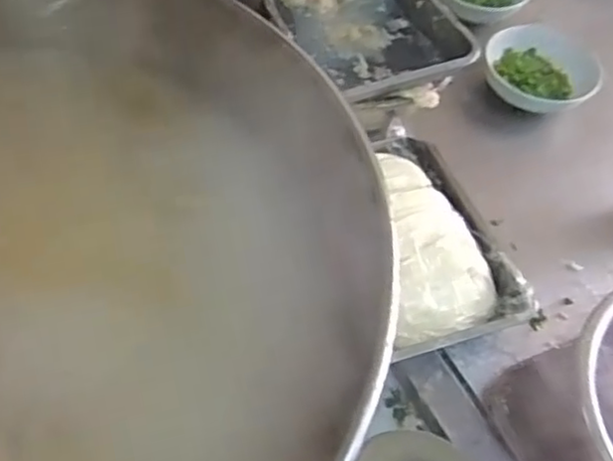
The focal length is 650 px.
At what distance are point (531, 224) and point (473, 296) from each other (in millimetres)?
365

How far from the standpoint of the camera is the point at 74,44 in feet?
2.806

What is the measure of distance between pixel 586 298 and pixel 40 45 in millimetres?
843

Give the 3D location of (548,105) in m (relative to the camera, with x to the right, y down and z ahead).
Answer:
(0.396, -0.210, 1.155)

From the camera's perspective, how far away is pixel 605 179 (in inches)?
44.83

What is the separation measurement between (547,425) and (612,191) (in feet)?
1.635

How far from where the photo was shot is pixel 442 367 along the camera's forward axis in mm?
905

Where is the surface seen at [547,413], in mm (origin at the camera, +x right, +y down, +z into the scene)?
(267, 207, 792)

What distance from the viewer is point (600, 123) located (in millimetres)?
1127

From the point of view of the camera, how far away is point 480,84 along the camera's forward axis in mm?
1185

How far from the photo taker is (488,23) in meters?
1.285

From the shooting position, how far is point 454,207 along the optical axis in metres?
0.988

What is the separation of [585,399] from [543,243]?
0.519 meters

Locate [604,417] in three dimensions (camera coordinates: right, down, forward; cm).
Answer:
(30.4, 19.4, 73.6)

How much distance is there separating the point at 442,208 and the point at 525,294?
6.21 inches

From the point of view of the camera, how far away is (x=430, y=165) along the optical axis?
41.62 inches

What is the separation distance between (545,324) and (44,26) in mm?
812

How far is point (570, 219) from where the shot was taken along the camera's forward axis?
3.911ft
